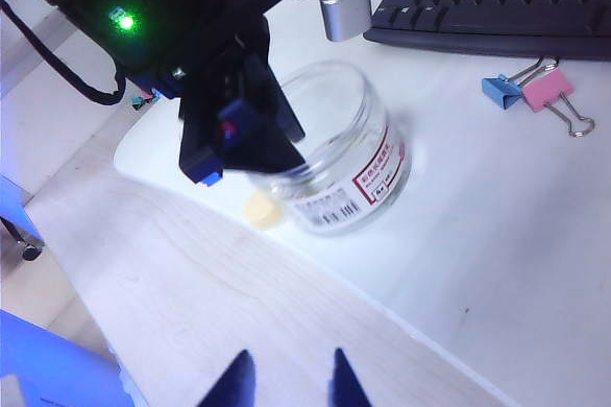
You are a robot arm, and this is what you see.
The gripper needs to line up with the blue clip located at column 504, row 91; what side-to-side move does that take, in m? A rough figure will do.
Right by 0.11 m.
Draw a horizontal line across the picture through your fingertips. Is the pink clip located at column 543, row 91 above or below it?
Above.
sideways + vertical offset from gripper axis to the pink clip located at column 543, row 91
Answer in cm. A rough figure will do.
Right by 13 cm and down by 3 cm.
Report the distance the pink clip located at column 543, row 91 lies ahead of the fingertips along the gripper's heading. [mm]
216 mm.
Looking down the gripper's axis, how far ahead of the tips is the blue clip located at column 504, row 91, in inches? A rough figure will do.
9 in.
